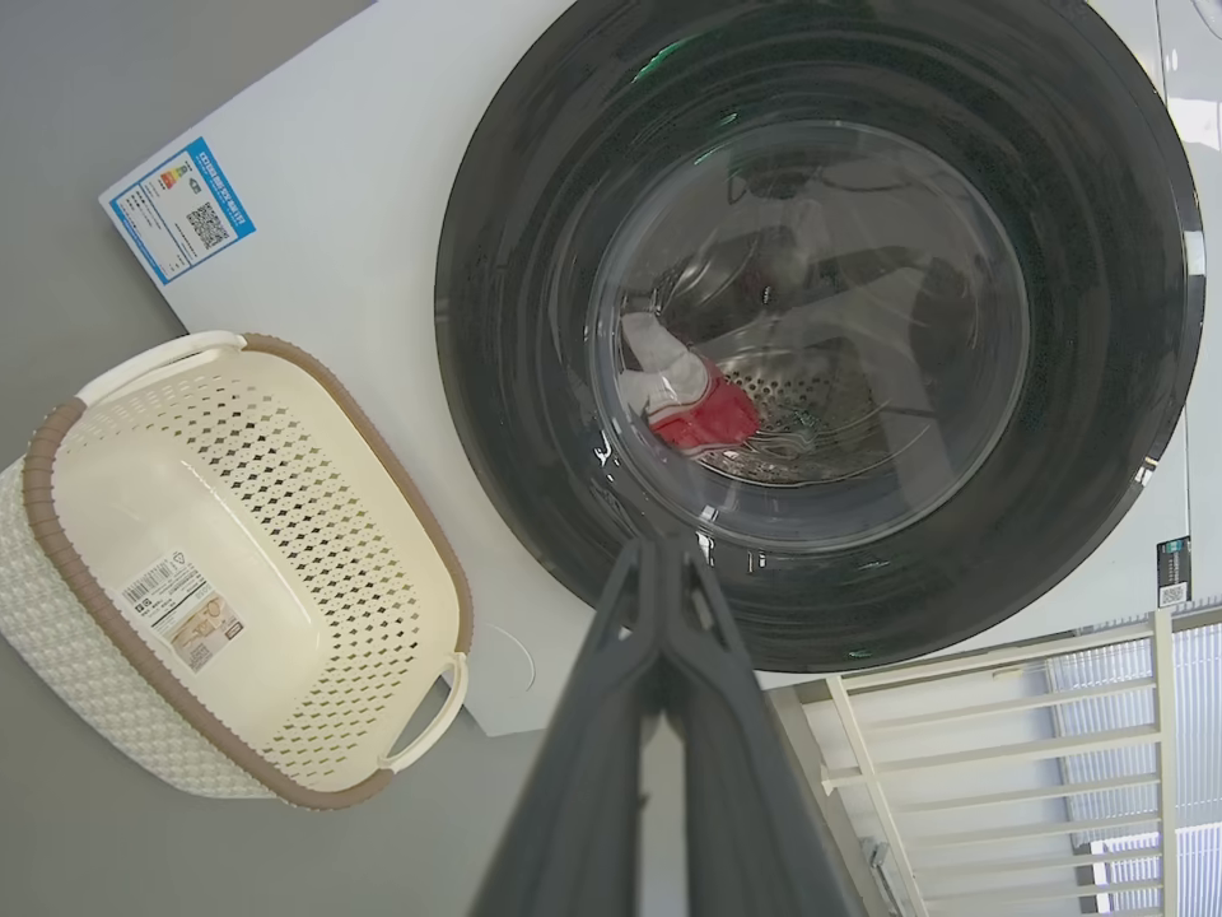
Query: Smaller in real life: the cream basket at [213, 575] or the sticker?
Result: The sticker
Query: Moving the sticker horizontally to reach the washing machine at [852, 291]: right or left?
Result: Right
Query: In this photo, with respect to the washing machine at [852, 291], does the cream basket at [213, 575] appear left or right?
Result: Left
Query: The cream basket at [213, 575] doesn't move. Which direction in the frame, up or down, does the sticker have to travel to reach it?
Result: Down
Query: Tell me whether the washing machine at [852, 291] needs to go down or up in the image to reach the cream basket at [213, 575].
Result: Down
